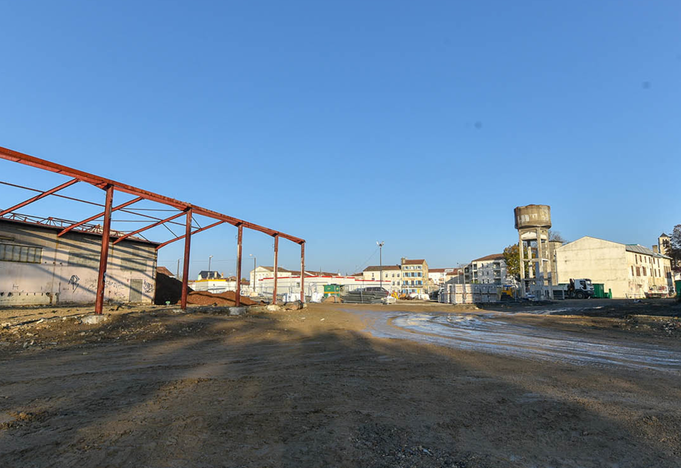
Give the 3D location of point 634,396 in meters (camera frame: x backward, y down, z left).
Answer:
(-5.98, 2.49, -4.52)

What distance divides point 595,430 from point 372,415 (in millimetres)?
2590

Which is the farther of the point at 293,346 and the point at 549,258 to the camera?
the point at 549,258

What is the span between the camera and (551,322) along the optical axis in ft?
68.5

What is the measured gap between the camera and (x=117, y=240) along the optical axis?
2689 centimetres

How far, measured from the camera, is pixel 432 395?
596cm

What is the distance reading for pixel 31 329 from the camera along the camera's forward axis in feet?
39.3

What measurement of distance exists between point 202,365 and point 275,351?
2.39 m

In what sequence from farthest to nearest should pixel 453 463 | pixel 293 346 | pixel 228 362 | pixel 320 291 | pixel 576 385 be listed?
pixel 320 291 → pixel 293 346 → pixel 228 362 → pixel 576 385 → pixel 453 463

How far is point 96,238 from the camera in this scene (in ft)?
92.4

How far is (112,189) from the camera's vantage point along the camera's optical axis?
50.8 ft

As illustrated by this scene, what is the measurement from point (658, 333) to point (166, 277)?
3563cm

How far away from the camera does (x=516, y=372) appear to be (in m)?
7.68

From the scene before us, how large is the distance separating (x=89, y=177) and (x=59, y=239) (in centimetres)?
1406

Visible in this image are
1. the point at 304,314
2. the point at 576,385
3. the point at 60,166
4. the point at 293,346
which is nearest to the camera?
the point at 576,385

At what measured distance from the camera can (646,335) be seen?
15.0m

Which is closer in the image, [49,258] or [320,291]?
[49,258]

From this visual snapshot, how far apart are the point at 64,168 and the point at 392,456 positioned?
15.2m

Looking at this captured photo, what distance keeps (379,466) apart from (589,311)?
3107 centimetres

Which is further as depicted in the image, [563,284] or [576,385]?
[563,284]

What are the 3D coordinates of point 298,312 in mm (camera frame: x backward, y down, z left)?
(-24766, 5036, 2706)

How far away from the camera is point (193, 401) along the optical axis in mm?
5395

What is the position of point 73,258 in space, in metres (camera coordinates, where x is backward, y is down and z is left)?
(-26.34, 1.66, 18.12)
